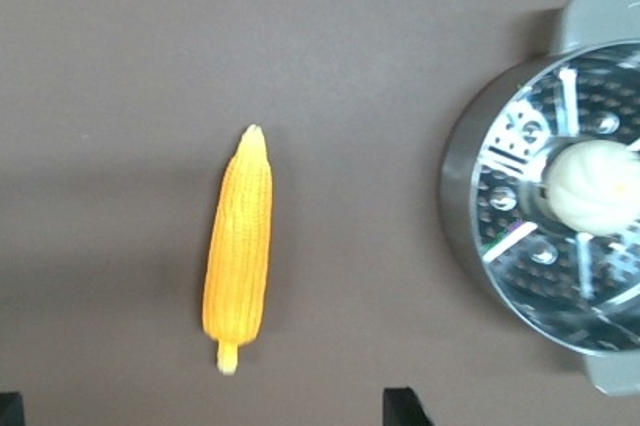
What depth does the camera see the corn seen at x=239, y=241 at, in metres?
0.495
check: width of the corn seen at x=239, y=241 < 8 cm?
Yes
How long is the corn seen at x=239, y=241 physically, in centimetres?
21.6
